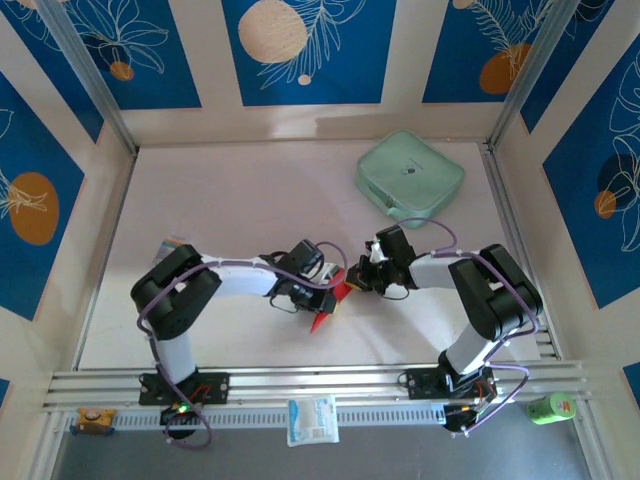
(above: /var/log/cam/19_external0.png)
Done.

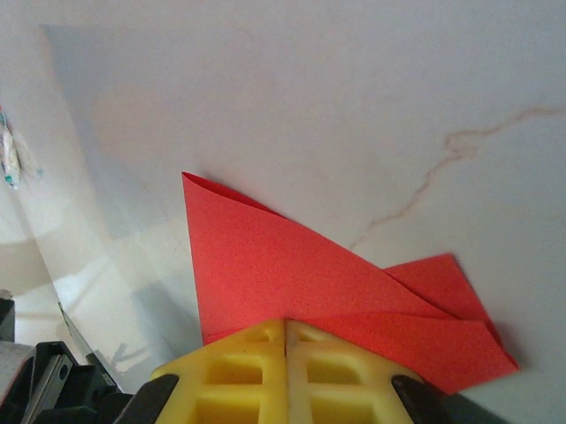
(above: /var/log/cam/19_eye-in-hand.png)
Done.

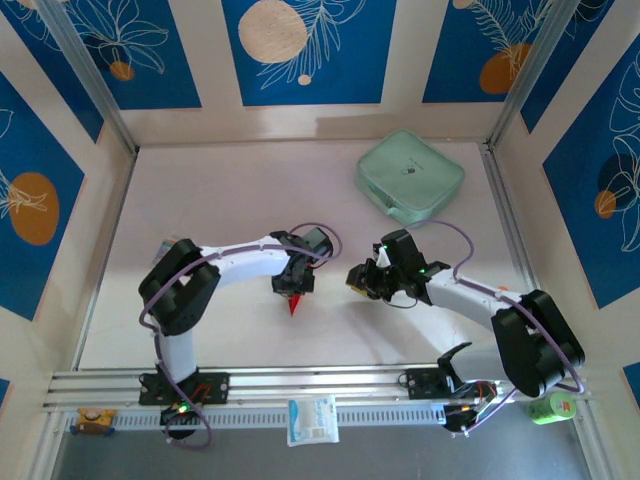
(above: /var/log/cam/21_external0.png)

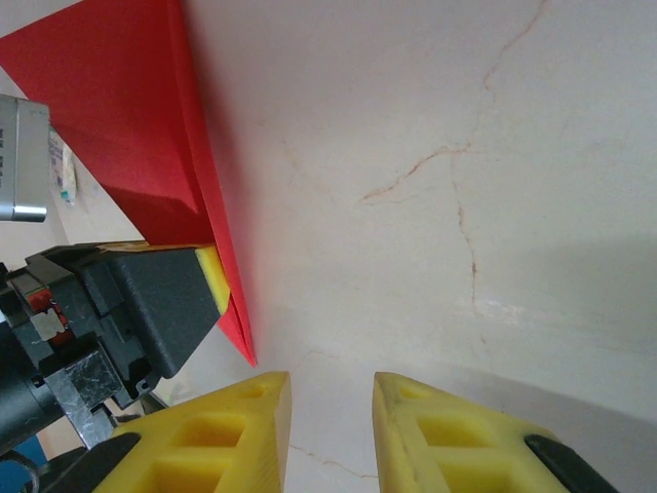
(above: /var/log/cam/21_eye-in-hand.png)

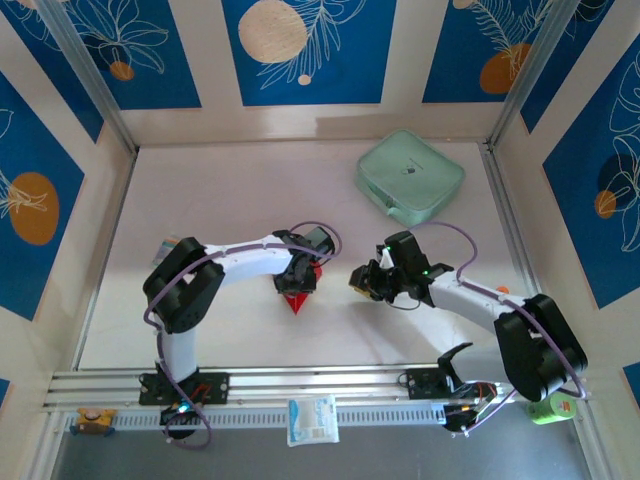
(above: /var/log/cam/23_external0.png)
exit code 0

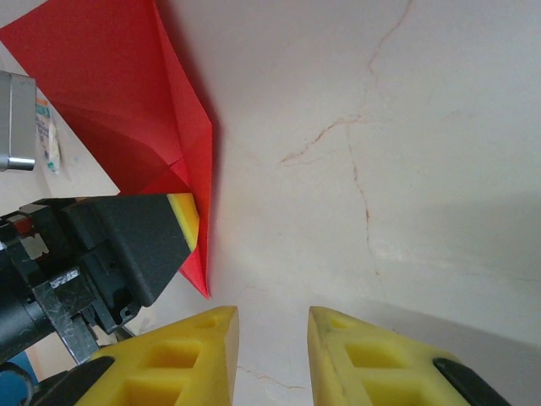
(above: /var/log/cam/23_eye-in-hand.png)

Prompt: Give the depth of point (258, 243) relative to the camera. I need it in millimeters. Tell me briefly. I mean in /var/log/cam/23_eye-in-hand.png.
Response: Around 178 millimeters.

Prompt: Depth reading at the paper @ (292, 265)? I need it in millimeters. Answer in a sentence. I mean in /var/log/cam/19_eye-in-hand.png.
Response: The paper @ (292, 265) sits about 82 millimeters away.

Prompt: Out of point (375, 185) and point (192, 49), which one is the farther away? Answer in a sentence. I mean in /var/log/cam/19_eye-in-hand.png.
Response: Point (192, 49) is the more distant one.

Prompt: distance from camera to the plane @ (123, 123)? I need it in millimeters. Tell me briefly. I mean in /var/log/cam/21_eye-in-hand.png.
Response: Somewhere near 208 millimeters.

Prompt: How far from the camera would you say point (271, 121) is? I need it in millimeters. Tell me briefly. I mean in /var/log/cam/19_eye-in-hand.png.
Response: Roughly 74 millimeters from the viewpoint.

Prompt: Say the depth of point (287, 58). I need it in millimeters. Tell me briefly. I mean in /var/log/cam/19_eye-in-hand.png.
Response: 65 millimeters, roughly.

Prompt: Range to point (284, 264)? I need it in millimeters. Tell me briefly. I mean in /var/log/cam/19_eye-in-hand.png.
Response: 83 millimeters, roughly.

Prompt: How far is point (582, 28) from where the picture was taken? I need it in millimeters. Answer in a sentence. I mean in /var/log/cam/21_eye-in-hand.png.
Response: I'd say 82 millimeters.

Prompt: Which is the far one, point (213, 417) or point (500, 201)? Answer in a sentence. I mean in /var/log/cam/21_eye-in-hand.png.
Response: Point (500, 201) is farther.

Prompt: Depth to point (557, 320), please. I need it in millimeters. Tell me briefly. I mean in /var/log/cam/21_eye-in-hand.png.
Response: Somewhere near 104 millimeters.

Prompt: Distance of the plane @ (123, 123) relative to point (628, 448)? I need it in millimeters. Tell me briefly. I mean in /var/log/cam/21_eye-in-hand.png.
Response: About 240 millimeters.

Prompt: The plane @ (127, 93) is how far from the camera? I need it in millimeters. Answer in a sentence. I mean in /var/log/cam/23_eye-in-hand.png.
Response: It's about 196 millimeters away.

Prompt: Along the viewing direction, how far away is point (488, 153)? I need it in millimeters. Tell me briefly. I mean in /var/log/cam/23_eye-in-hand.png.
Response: Somewhere near 88 millimeters.

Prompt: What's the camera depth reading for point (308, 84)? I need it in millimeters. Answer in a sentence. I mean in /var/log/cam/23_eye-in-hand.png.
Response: I'd say 123 millimeters.

